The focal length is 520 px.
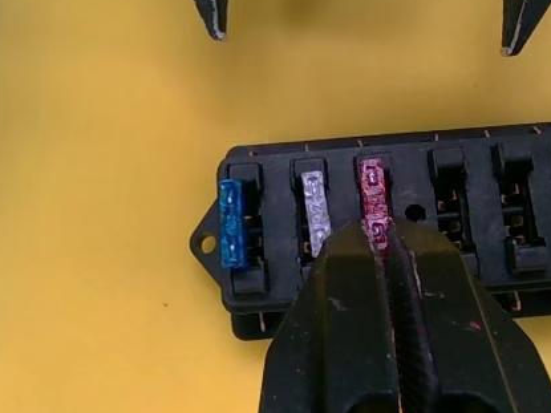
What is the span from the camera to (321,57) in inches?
6.06

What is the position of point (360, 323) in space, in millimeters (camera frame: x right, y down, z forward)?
(11, 15, 65)

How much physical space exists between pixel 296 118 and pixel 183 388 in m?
0.080

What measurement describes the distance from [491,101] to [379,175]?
0.056 metres

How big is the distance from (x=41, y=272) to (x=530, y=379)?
133 mm

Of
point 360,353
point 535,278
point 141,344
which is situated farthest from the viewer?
point 141,344

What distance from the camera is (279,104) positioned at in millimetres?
152

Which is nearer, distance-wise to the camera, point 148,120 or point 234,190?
point 234,190

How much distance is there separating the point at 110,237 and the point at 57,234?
1.6 cm

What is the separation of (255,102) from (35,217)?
0.071m

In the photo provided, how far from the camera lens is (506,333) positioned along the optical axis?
0.212ft

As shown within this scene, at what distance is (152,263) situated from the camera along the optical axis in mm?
148

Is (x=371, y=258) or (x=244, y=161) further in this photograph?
(x=244, y=161)

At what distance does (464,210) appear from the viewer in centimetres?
11.6

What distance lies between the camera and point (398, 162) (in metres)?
0.117

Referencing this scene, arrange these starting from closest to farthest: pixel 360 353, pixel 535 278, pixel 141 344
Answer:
pixel 360 353, pixel 535 278, pixel 141 344

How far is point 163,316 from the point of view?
0.145 m

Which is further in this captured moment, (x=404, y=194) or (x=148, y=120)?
(x=148, y=120)

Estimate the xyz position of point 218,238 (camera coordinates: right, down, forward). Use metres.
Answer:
(-0.015, 0.008, 0.137)

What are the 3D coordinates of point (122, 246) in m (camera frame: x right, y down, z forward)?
(-0.042, 0.011, 0.150)

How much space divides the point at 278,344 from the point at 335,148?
6.8 cm

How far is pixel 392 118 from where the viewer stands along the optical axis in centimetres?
14.8

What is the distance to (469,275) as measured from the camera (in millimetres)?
72
